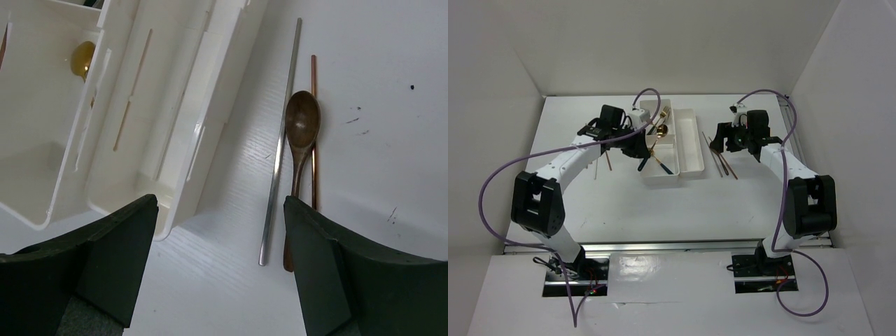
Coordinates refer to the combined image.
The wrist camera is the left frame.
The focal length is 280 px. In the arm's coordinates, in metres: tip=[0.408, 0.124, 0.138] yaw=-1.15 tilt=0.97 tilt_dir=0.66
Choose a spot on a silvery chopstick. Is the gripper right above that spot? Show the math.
Silvery chopstick: pixel (280, 147)
Where the gripper would land: (265, 193)
Gap right in the picture ~ 0.014 m
Gap up in the picture ~ 0.044 m
Picture right, in the arm's axes = (cos(yaw), sin(yaw)) = (cos(-1.15), sin(-1.15)) = (0.408, -0.913)
Picture up, in the arm's axes = (-sin(yaw), cos(yaw)) = (0.913, 0.408)
Move = gap right * picture right + gap up * picture up = 0.014 * (0.408, -0.913) + 0.044 * (0.913, 0.408) = (0.046, 0.005) m
Goal = tip + move = (0.408, 0.124) + (0.046, 0.005) = (0.454, 0.129) m
Distance to move = sqrt(0.046**2 + 0.005**2) = 0.046 m
Lined up (within 0.02 m)? 0.046 >= 0.02, so no
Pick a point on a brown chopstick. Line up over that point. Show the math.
Brown chopstick: pixel (314, 84)
Where the gripper would land: (265, 193)
Gap right in the picture ~ 0.046 m
Gap up in the picture ~ 0.100 m
Picture right, in the arm's axes = (cos(yaw), sin(yaw)) = (cos(-1.15), sin(-1.15)) = (0.408, -0.913)
Picture up, in the arm's axes = (-sin(yaw), cos(yaw)) = (0.913, 0.408)
Move = gap right * picture right + gap up * picture up = 0.046 * (0.408, -0.913) + 0.100 * (0.913, 0.408) = (0.110, -0.001) m
Goal = tip + move = (0.408, 0.124) + (0.110, -0.001) = (0.518, 0.123) m
Distance to move = sqrt(0.110**2 + (-0.001)**2) = 0.110 m
Lined up before moving (within 0.02 m)? 0.110 >= 0.02, so no
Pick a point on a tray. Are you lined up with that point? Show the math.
Tray: pixel (203, 105)
Where the gripper would land: (265, 193)
Gap right in the picture ~ -0.037 m
Gap up in the picture ~ 0.072 m
Picture right, in the arm's axes = (cos(yaw), sin(yaw)) = (cos(-1.15), sin(-1.15)) = (0.408, -0.913)
Picture up, in the arm's axes = (-sin(yaw), cos(yaw)) = (0.913, 0.408)
Move = gap right * picture right + gap up * picture up = -0.037 * (0.408, -0.913) + 0.072 * (0.913, 0.408) = (0.051, 0.063) m
Goal = tip + move = (0.408, 0.124) + (0.051, 0.063) = (0.459, 0.187) m
Distance to move = sqrt(0.051**2 + 0.063**2) = 0.081 m
Lined up (within 0.02 m)? 0.081 >= 0.02, so no
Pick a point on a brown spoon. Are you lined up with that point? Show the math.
Brown spoon: pixel (302, 126)
Where the gripper would land: (265, 193)
Gap right in the picture ~ 0.036 m
Gap up in the picture ~ 0.059 m
Picture right, in the arm's axes = (cos(yaw), sin(yaw)) = (cos(-1.15), sin(-1.15)) = (0.408, -0.913)
Picture up, in the arm's axes = (-sin(yaw), cos(yaw)) = (0.913, 0.408)
Move = gap right * picture right + gap up * picture up = 0.036 * (0.408, -0.913) + 0.059 * (0.913, 0.408) = (0.069, -0.009) m
Goal = tip + move = (0.408, 0.124) + (0.069, -0.009) = (0.477, 0.115) m
Distance to move = sqrt(0.069**2 + (-0.009)**2) = 0.070 m
Lined up (within 0.02 m)? 0.070 >= 0.02, so no
